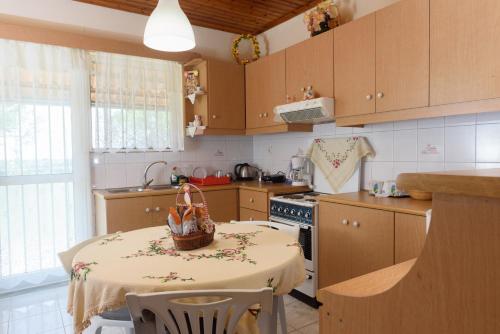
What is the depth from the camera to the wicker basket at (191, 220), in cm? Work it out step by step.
Edge pixels: (188, 182), (188, 250)
True size across the view ≈ 31.6 cm
Size in pixels = 250 - 182 = 68 px
Focal length ≈ 340 px
Distance = focal length * true size / size in pixels = 340 * 31.6 / 68 = 158.0 cm
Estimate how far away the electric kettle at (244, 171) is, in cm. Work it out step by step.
Edge pixels: (233, 171), (258, 171)
True size across the view ≈ 28.6 cm
Size in pixels = 258 - 233 = 25 px
Distance = focal length * true size / size in pixels = 340 * 28.6 / 25 = 389.0 cm
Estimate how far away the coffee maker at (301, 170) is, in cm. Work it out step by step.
Edge pixels: (300, 154), (300, 185)
True size across the view ≈ 29.5 cm
Size in pixels = 185 - 154 = 31 px
Distance = focal length * true size / size in pixels = 340 * 29.5 / 31 = 323.5 cm
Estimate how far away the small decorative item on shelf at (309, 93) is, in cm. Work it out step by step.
Edge pixels: (309, 85), (309, 100)
True size across the view ≈ 12.2 cm
Size in pixels = 100 - 85 = 15 px
Distance = focal length * true size / size in pixels = 340 * 12.2 / 15 = 276.5 cm
